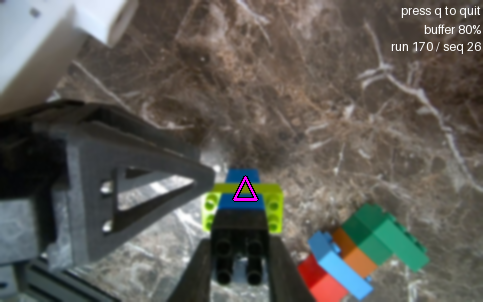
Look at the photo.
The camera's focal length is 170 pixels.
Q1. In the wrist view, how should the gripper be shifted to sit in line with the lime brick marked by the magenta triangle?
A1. Right: 0.3 cm / up: 0.1 cm.

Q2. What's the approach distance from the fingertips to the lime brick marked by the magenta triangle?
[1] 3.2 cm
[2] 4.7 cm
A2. [2]

